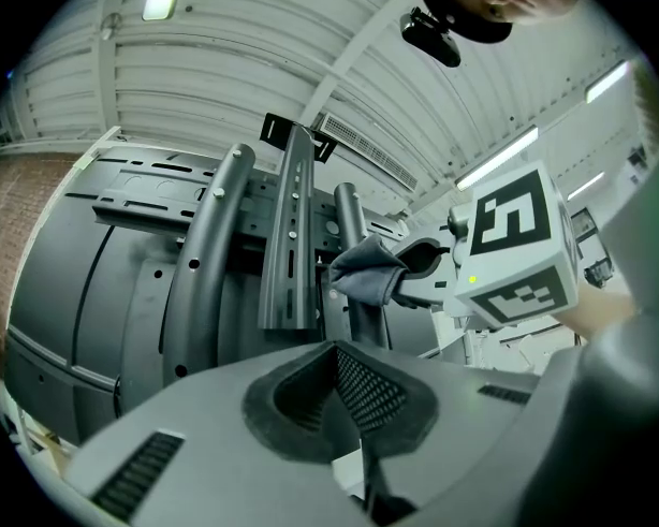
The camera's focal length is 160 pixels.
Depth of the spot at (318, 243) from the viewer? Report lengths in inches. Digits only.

10.6

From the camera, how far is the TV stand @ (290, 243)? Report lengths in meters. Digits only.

0.239

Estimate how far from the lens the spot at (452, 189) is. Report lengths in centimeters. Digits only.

168.9

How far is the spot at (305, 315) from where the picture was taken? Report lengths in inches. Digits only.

8.0

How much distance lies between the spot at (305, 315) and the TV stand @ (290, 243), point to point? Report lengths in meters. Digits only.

0.108

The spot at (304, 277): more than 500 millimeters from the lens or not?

No

